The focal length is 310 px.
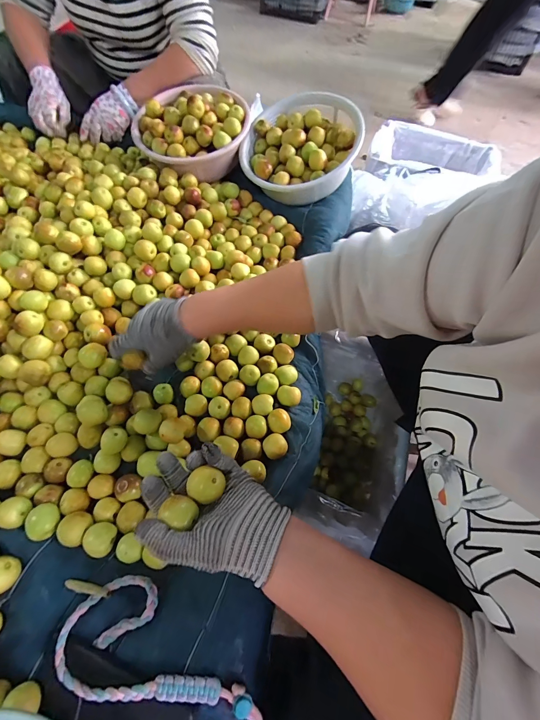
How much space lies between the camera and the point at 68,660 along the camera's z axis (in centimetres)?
28.8

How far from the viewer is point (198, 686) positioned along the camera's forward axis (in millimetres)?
262

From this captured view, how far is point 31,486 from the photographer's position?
38.3 centimetres

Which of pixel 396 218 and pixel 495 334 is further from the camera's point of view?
pixel 396 218

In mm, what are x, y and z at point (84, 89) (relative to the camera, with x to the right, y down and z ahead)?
(-557, -813, 917)

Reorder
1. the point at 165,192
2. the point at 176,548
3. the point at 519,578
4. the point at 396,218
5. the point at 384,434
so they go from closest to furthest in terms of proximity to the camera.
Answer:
the point at 519,578
the point at 176,548
the point at 165,192
the point at 384,434
the point at 396,218

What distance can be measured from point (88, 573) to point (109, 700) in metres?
0.11

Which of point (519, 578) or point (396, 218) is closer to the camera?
point (519, 578)

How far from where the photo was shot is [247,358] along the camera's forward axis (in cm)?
49.5

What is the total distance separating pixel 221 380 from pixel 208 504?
209 millimetres

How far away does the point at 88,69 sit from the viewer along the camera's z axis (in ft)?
3.02

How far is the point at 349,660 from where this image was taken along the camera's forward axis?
0.783ft

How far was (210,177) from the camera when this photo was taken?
66.0cm

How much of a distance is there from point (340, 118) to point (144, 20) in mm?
577

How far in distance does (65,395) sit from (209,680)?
378 mm

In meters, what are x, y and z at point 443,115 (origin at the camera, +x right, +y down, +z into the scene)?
(0.905, -1.279, 1.597)

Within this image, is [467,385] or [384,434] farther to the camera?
[384,434]

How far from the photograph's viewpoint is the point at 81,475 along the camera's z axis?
38.9cm

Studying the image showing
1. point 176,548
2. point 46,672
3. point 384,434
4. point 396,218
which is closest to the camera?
point 176,548

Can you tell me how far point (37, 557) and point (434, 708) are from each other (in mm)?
398

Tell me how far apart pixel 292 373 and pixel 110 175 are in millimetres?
550

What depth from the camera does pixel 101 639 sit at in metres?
0.30

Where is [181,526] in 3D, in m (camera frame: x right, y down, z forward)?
(-0.079, 0.147, 0.270)
